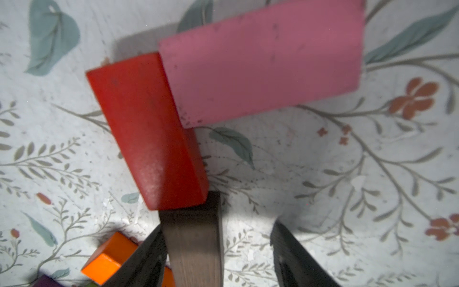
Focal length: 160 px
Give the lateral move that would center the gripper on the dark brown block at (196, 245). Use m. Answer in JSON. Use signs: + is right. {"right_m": -0.014}
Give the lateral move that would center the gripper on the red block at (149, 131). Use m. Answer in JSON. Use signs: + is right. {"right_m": -0.029}
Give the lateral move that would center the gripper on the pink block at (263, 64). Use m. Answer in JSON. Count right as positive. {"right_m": 0.012}
